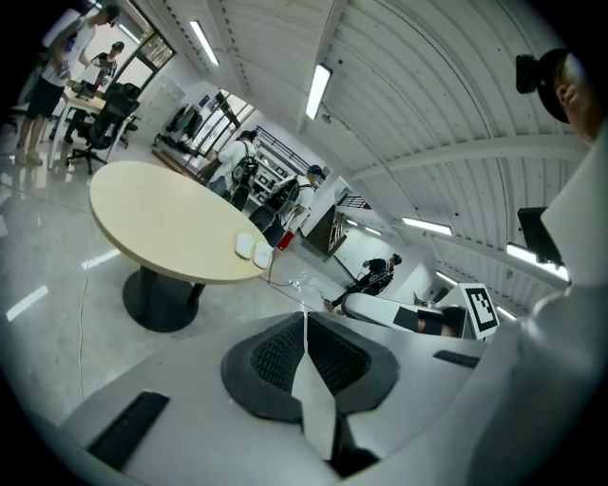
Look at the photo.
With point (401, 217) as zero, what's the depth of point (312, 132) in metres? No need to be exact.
-0.7 meters

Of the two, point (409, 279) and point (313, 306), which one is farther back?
point (409, 279)

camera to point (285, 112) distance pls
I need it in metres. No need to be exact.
3.0 meters

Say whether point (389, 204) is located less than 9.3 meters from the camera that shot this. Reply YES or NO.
YES

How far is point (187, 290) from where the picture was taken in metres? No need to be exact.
1.0 meters

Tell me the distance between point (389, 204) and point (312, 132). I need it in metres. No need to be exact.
3.0 meters

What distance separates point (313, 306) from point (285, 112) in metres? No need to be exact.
4.7 meters

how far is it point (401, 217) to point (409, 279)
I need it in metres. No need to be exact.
2.1 meters

